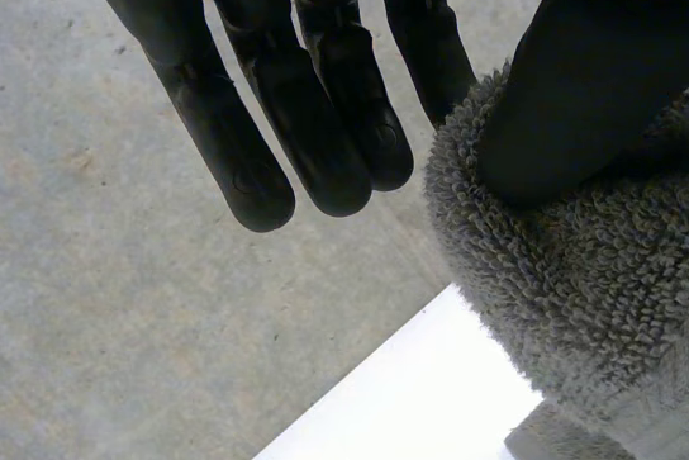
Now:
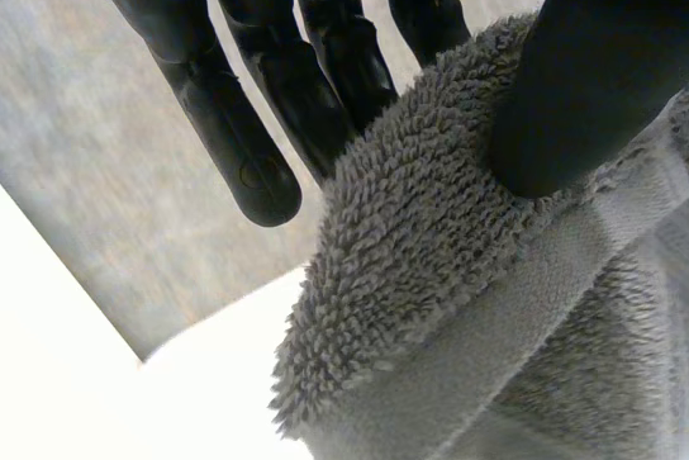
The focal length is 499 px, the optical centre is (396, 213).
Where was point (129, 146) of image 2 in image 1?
[43, 355]
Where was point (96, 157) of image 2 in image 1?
[5, 377]
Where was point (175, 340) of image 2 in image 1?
out of view
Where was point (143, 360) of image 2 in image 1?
out of view
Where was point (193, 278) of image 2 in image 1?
out of view
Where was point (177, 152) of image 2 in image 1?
[100, 349]
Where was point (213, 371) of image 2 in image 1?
out of view
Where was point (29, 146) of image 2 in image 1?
out of view
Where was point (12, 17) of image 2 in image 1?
out of view
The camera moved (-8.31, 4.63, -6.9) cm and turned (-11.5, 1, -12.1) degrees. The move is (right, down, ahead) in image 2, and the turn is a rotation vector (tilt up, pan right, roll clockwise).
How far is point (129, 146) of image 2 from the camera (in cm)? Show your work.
Same point in image 1: (43, 355)
Lens distortion: small
Corrected for the turn = (43, 355) rotated by (11.5, -1, 12.1) degrees = (26, 177)
Parallax in x = 26 - 129 = -103 px
Pixels from centre = 26 - 396 = -370 px
Depth = (focal length · move right - pixels from centre · move ahead) / parallax = (499 · (-8.31) - (-370) · (-6.9)) / (-103) = (-4146.69 - 2553) / (-103) = -6699.69 / (-103) = 65.0 cm
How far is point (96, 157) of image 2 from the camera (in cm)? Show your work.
Same point in image 1: (5, 377)
Lens distortion: small
Corrected for the turn = (5, 377) rotated by (11.5, -1, 12.1) degrees = (-13, 190)
Parallax in x = -13 - 96 = -109 px
Pixels from centre = -13 - 396 = -409 px
Depth = (focal length · move right - pixels from centre · move ahead) / parallax = (499 · (-8.31) - (-409) · (-6.9)) / (-109) = (-4146.69 - 2822.1) / (-109) = -6968.79 / (-109) = 63.9 cm
